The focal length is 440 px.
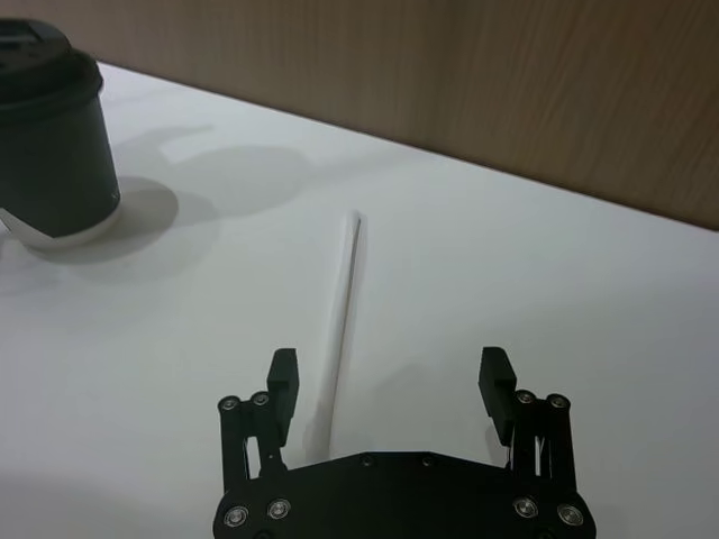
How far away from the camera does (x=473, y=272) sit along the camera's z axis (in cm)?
27.7

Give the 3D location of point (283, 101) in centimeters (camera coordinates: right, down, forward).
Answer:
(-6.7, -15.3, 40.0)

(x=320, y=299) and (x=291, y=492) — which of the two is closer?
(x=291, y=492)

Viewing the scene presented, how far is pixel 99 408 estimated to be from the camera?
0.201 meters

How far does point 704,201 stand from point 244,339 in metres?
0.323

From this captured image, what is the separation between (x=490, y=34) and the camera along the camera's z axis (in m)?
0.293

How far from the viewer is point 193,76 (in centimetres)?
42.5

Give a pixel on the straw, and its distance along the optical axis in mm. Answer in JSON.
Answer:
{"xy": [345, 294], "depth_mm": 256}

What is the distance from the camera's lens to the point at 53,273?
25.1 cm

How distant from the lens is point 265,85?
1.303 feet

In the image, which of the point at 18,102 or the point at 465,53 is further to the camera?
the point at 465,53

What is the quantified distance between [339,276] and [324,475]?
16.1 centimetres

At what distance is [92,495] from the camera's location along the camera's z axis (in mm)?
176

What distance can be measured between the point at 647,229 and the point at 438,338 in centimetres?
19.3

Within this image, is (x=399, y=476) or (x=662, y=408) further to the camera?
(x=662, y=408)

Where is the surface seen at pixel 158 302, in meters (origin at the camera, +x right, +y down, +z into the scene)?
(-0.110, 0.018, 0.244)

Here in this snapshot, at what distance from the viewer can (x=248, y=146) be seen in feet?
1.181

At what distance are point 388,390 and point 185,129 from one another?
0.933 feet
